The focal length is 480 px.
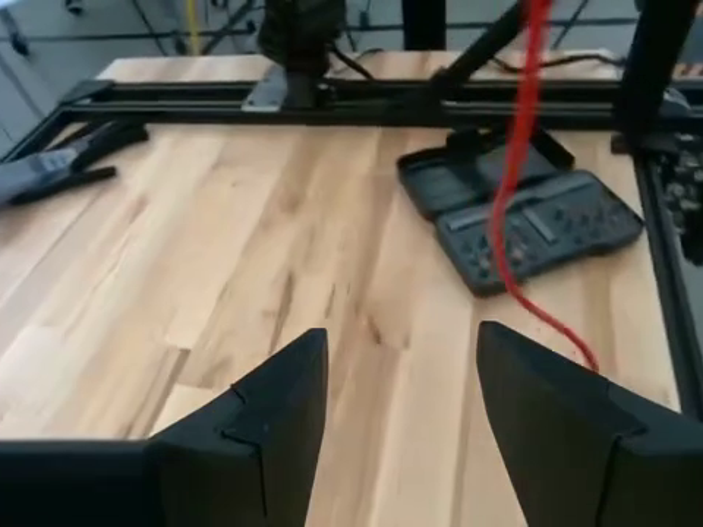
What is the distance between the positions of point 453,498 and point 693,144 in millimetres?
461

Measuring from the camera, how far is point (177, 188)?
0.55 meters

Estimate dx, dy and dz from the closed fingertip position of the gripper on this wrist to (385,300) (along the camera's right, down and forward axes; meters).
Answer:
(0.018, 0.012, 0.295)

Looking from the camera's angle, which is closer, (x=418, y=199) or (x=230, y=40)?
(x=418, y=199)

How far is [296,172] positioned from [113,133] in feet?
0.87

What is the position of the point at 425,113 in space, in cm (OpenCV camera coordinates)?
(8.5, -17.3, 54.7)

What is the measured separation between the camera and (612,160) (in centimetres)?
47.6

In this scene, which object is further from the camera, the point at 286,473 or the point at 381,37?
the point at 381,37

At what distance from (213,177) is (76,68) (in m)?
2.73

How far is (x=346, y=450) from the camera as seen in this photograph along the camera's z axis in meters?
0.33

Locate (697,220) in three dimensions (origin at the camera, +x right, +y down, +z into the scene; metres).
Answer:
(0.415, -0.052, 0.559)

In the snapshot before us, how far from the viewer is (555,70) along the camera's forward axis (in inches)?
23.19

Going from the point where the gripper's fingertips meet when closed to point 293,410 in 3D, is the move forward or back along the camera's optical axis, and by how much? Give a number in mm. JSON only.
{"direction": "back", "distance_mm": 34}

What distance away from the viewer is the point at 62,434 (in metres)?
0.36

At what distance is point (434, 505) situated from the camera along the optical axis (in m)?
0.30

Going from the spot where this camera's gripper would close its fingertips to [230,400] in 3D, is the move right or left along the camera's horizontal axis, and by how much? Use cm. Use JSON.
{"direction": "left", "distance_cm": 2.9}

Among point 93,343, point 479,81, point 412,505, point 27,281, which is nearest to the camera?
point 412,505

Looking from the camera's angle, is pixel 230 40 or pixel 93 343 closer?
pixel 93 343

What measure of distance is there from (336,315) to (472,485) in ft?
0.55

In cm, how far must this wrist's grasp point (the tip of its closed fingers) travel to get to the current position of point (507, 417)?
2.9

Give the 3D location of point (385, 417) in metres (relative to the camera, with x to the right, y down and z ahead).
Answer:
(0.025, 0.110, 0.337)

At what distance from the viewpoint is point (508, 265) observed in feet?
1.27

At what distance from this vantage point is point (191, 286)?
1.467 feet

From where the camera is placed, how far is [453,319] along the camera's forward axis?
1.255 feet

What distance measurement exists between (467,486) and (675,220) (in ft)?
1.57

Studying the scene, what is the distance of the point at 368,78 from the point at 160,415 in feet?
1.49

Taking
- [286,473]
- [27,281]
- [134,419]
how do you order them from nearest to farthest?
1. [286,473]
2. [134,419]
3. [27,281]
